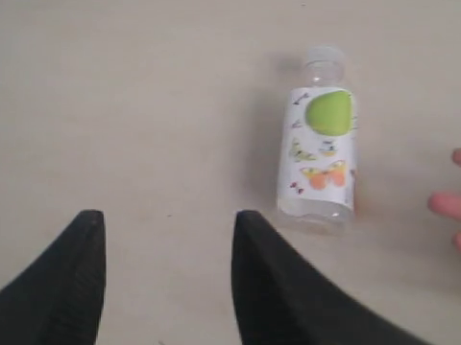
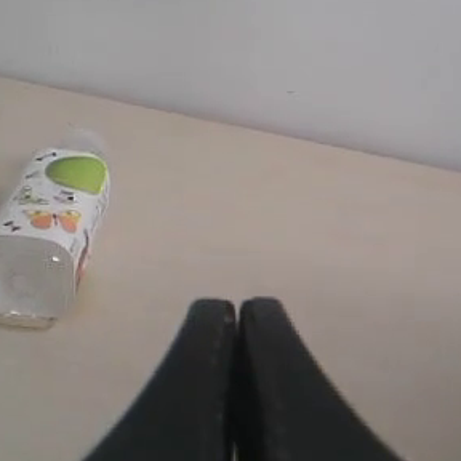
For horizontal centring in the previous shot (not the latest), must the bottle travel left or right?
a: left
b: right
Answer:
a
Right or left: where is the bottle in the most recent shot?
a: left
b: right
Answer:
a
